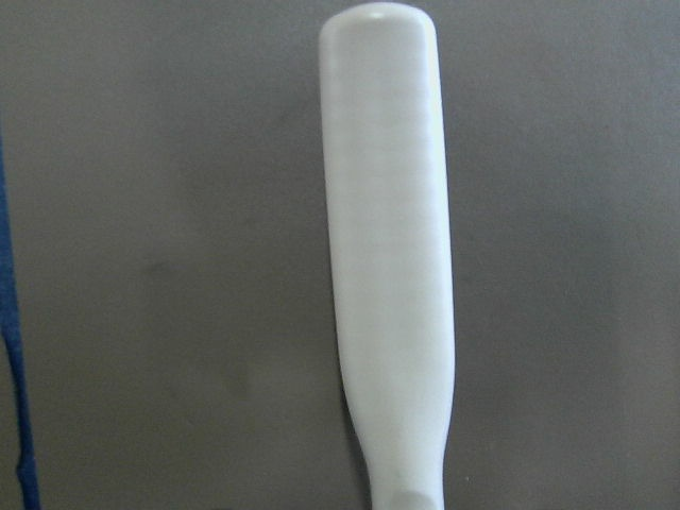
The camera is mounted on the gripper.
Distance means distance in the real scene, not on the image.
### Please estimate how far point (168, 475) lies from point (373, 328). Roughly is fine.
0.13 meters.

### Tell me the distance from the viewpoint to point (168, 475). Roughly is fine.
0.23 meters.

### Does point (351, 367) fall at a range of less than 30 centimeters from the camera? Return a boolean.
True

